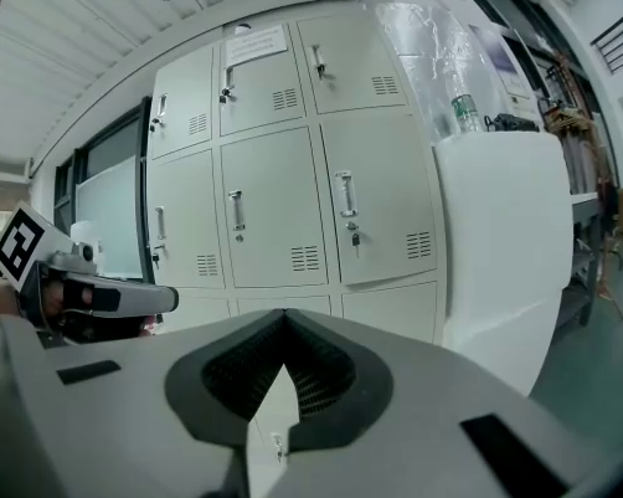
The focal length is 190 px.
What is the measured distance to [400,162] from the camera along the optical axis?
0.426m

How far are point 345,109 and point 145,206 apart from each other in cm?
174.6

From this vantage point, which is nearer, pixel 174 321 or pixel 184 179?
pixel 184 179

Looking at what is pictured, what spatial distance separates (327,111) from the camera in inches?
16.60

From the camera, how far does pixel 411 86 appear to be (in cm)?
39.3

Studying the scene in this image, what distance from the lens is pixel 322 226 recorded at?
472 mm

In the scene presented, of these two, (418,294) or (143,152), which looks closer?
(418,294)

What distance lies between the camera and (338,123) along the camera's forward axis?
1.377 ft

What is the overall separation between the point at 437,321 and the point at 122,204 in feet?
7.829

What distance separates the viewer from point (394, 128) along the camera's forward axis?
1.357 feet

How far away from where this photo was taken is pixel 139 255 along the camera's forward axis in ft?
4.073

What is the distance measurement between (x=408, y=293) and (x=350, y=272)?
0.177 m

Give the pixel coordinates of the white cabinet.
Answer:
(501, 242)

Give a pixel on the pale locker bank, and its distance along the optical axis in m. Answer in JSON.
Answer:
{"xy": [266, 206], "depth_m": 0.471}

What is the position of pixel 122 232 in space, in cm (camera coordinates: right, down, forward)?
(-182.4, -9.2, 129.2)

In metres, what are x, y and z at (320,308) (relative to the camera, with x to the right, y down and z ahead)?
(0.026, 0.159, 0.500)

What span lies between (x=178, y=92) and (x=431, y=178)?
87.6 centimetres

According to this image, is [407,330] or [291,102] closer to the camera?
[291,102]

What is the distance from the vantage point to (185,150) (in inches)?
18.08
